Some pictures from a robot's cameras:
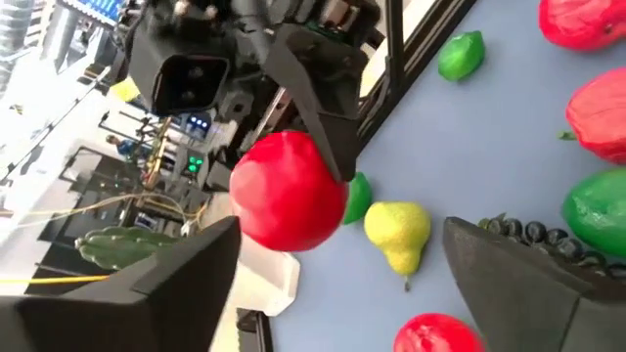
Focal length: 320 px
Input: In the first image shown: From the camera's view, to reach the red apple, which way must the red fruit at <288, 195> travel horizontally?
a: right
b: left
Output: a
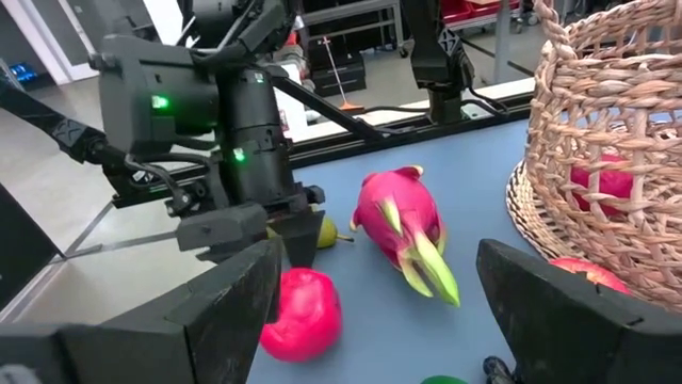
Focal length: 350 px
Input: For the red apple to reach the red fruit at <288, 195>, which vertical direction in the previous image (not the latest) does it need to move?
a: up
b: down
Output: b
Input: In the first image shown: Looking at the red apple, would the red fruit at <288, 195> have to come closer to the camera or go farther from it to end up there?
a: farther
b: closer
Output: a
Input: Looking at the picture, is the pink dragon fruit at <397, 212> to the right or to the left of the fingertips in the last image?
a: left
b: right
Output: b
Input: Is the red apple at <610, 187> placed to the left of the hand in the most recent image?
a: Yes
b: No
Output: b
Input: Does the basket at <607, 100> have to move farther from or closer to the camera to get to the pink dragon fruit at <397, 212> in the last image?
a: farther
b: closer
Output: a
